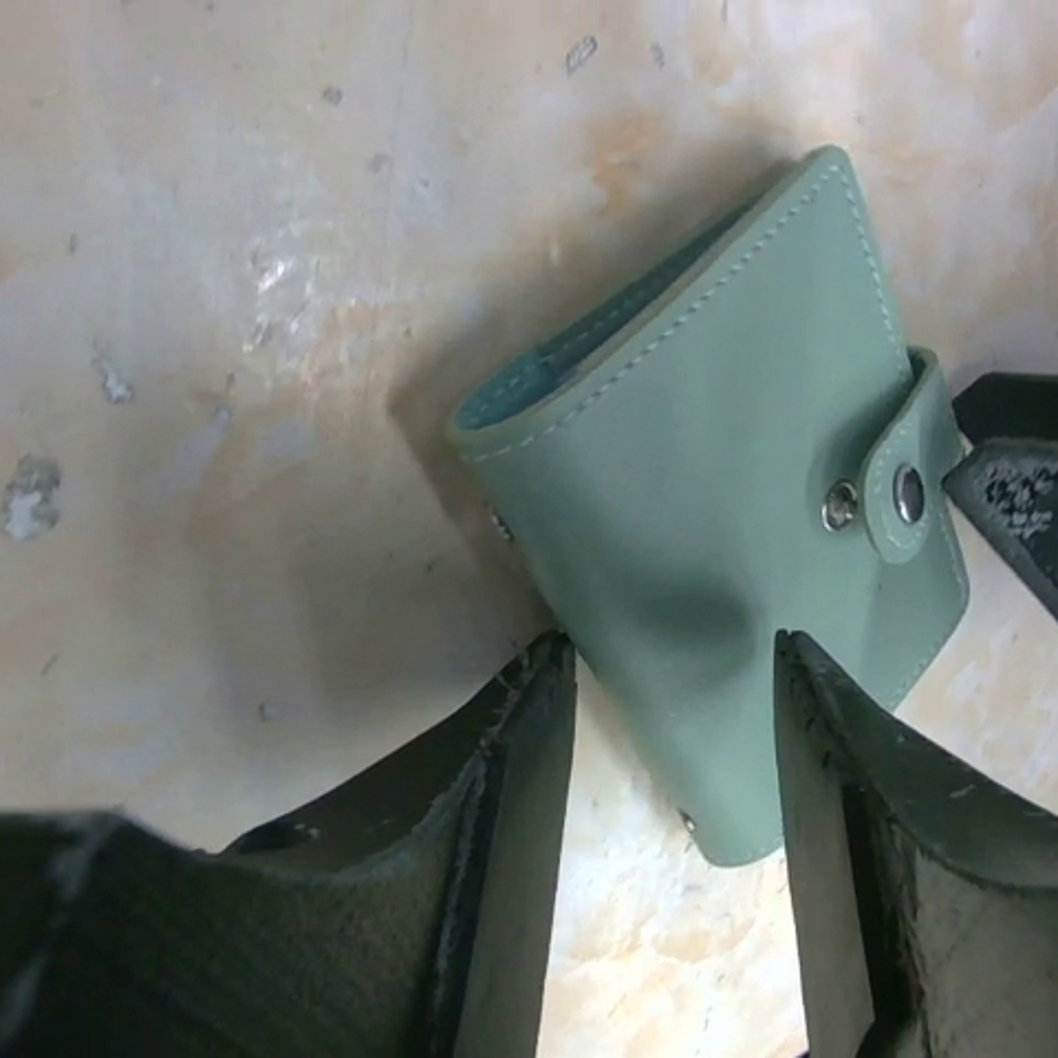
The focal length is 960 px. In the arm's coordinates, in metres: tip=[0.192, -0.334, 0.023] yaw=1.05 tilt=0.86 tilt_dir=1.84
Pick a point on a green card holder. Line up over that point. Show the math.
Green card holder: pixel (713, 446)
Spot straight below the gripper: (668, 652)
Error right in the picture ≈ 0.003 m
Error up in the picture ≈ 0.034 m
Picture right, in the arm's axes = (cos(yaw), sin(yaw)) = (cos(1.05), sin(1.05)) = (0.498, 0.867)
Picture up, in the arm's axes = (-sin(yaw), cos(yaw)) = (-0.867, 0.498)
Move = error right * picture right + error up * picture up = 0.003 * (0.498, 0.867) + 0.034 * (-0.867, 0.498) = (-0.028, 0.020) m
Target = tip + move = (0.192, -0.334) + (-0.028, 0.020) = (0.164, -0.314) m
Distance to move = sqrt((-0.028)^2 + 0.020^2) = 0.034 m
Lined up already (within 0.02 m)? 0.034 >= 0.02, so no
